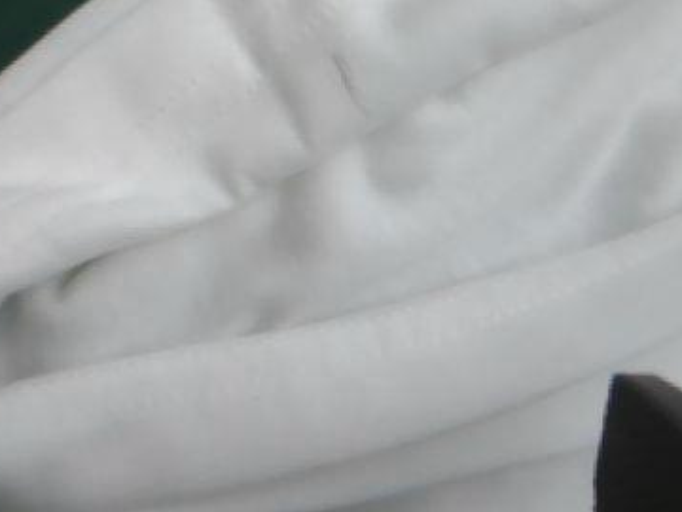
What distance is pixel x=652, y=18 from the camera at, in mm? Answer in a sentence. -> The range from the camera to pixel x=652, y=18 is 168 millimeters.
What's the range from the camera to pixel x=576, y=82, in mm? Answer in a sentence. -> From where the picture was taken, pixel x=576, y=82 is about 165 millimeters away.
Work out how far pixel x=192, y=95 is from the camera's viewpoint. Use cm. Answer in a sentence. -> Pixel x=192, y=95 sits 15.4 centimeters from the camera.
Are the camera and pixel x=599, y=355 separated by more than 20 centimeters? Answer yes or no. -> No.
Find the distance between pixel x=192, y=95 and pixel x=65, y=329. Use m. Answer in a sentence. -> A string stretched from pixel x=192, y=95 to pixel x=65, y=329 would measure 0.044 meters.
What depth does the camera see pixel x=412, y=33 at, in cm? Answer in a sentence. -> Pixel x=412, y=33 has a depth from the camera of 15.8 centimeters.
